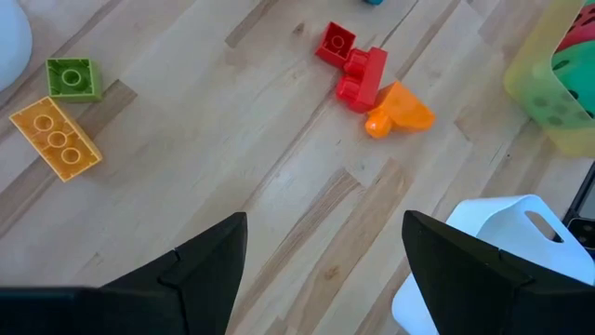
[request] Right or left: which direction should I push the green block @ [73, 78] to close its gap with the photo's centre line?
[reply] right
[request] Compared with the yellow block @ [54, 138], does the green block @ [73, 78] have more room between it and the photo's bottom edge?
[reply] yes
